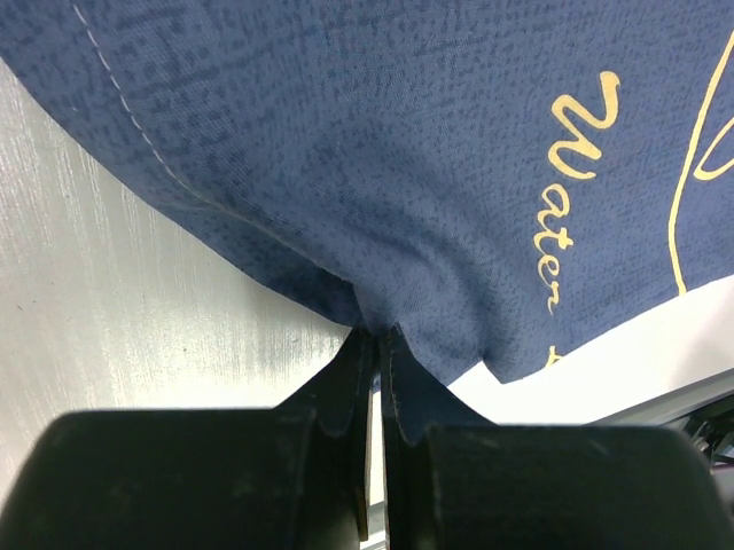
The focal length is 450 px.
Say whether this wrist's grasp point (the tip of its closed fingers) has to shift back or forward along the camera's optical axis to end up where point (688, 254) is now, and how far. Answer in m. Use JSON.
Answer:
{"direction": "forward", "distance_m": 0.055}

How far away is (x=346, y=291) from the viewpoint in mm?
133

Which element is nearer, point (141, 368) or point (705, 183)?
point (141, 368)

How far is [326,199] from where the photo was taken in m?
0.12

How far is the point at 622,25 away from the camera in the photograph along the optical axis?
0.12m

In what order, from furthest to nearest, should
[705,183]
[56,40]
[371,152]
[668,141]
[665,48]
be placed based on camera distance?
[705,183], [668,141], [665,48], [371,152], [56,40]

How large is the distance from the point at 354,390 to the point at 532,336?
0.355 feet

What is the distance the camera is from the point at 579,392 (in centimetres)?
24.7

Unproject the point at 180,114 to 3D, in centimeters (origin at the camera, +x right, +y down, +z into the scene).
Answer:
(-3.8, -3.2, 8.9)

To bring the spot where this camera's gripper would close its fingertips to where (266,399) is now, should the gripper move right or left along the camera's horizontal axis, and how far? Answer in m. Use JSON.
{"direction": "left", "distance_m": 0.036}

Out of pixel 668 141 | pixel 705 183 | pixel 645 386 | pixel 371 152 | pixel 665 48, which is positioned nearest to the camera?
pixel 371 152

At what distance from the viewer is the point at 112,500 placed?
3.0cm

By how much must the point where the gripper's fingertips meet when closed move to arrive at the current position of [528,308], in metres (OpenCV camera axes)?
(0.057, -0.007, 0.018)

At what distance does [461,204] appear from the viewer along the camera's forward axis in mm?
135

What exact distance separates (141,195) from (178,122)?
18mm

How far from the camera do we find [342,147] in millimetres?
111

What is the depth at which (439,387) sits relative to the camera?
3.56 inches

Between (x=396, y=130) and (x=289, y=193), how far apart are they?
0.03 metres

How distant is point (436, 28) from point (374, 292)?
0.226 feet

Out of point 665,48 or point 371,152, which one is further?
point 665,48

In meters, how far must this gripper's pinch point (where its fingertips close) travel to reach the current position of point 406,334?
0.01

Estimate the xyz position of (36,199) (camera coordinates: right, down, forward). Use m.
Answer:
(-0.067, -0.015, 0.088)

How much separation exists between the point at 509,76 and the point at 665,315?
18.5cm

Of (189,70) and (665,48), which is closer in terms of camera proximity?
(189,70)

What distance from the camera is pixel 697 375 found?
31.7cm

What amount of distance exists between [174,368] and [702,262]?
0.23 m

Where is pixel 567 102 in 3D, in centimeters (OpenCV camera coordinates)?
(5.8, -5.2, 13.2)
